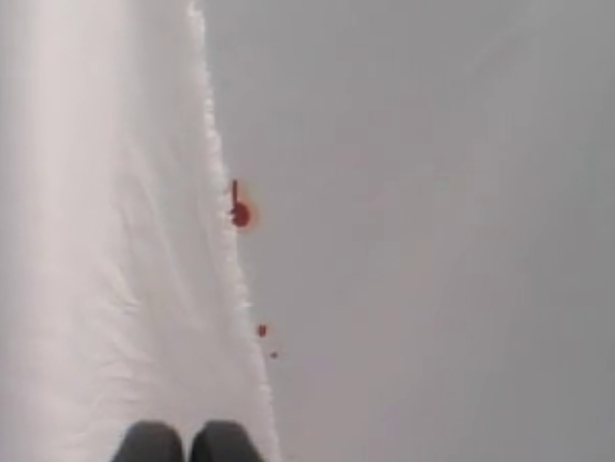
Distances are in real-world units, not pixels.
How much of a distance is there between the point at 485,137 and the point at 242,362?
0.153 meters

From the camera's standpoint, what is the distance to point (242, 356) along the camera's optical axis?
485mm

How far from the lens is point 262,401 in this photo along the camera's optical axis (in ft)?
1.612

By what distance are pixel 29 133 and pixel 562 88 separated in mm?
230

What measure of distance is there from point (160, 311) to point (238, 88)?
0.111 meters

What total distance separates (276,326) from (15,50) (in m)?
0.176

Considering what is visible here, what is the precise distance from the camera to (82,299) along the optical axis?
456 mm

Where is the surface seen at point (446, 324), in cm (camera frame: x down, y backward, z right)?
(4.3, -48.0, 6.4)

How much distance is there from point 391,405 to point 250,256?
0.325ft

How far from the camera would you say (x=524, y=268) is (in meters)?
0.472

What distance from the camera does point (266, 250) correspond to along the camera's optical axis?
475 millimetres

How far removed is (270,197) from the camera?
469mm

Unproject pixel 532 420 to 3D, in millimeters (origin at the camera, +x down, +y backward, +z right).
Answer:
(89, -488, 104)

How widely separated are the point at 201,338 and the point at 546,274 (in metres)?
0.160

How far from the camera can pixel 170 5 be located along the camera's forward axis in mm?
444

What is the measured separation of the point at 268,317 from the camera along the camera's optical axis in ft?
1.583

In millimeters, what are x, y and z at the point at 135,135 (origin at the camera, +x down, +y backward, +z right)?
(-43, -451, -77)

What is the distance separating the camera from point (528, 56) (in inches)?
17.76
